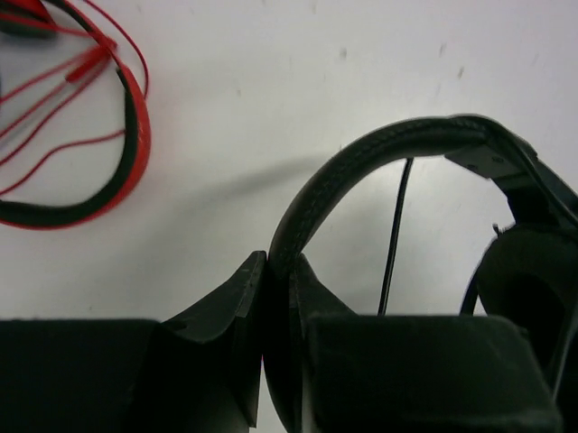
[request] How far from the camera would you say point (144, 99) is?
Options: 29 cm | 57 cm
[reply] 29 cm
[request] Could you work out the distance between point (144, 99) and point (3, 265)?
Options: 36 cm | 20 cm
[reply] 20 cm
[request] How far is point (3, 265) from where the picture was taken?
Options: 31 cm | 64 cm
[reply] 31 cm
